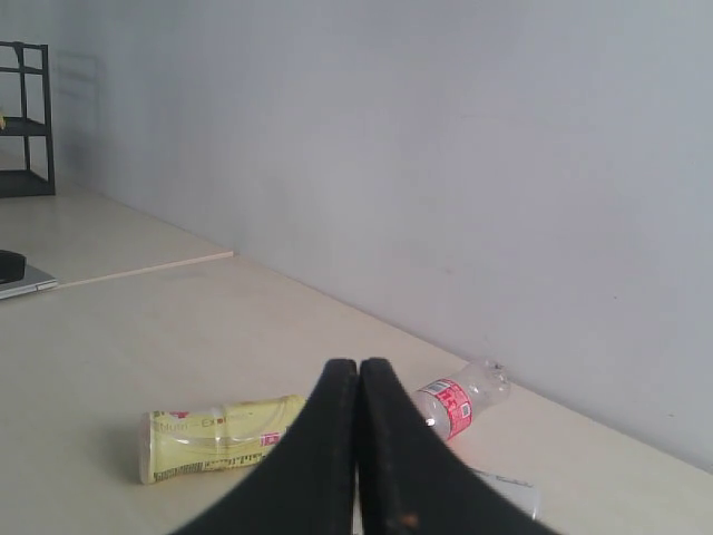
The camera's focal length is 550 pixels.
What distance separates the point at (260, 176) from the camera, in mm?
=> ~1060 millimeters
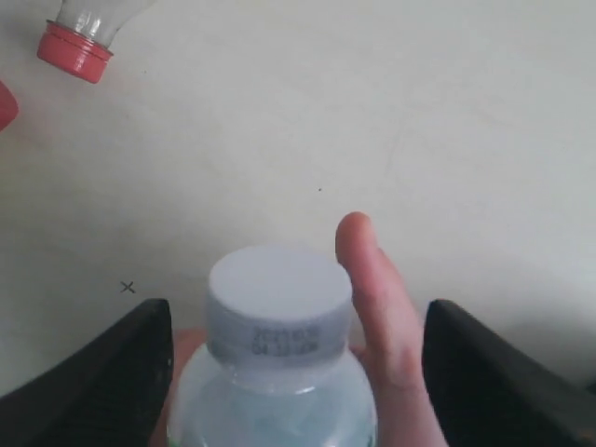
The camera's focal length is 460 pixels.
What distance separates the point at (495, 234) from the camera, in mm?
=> ~272 millimeters
